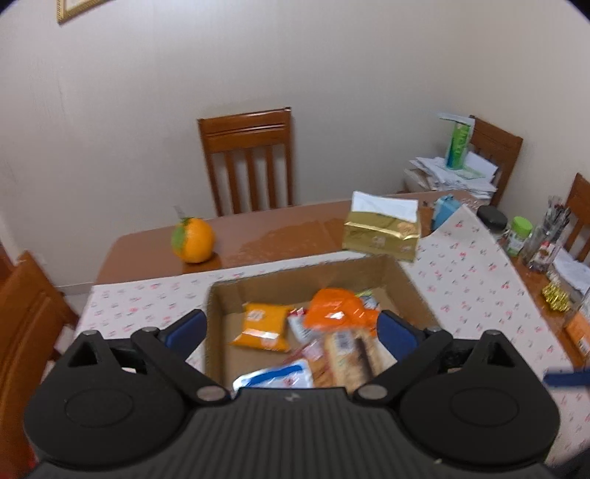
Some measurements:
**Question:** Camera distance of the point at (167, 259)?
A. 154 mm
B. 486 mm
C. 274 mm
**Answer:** B. 486 mm

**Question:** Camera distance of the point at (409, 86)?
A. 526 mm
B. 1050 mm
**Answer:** B. 1050 mm

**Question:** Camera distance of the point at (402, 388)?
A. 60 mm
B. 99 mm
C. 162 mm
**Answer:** A. 60 mm

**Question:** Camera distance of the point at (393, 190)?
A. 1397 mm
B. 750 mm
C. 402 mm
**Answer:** A. 1397 mm

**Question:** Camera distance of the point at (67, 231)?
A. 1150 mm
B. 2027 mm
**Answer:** A. 1150 mm

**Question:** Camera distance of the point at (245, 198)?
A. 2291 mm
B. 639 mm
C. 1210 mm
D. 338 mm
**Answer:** C. 1210 mm

